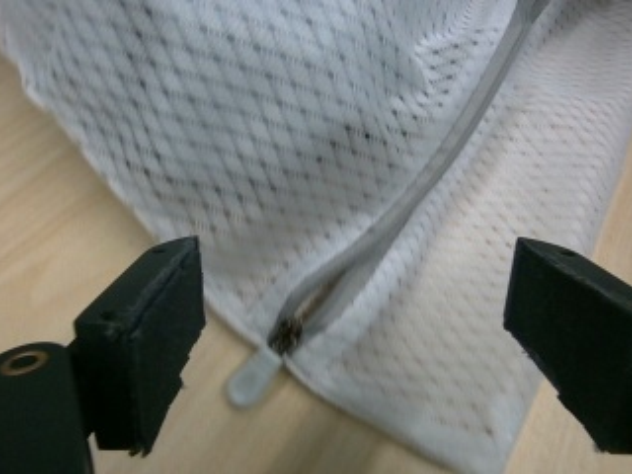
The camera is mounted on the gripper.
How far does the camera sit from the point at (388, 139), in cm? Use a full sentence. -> The camera is separated from the point at (388, 139) by 14.7 cm.
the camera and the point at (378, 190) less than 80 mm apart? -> No.
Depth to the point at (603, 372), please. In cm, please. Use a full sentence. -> The depth of the point at (603, 372) is 7.1 cm.
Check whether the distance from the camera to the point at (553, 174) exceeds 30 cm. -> No.
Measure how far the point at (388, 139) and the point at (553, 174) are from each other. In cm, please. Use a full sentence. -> The estimated distance from the point at (553, 174) to the point at (388, 139) is 8.1 cm.
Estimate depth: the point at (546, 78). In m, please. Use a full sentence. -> The distance between the lens and the point at (546, 78) is 0.201 m.
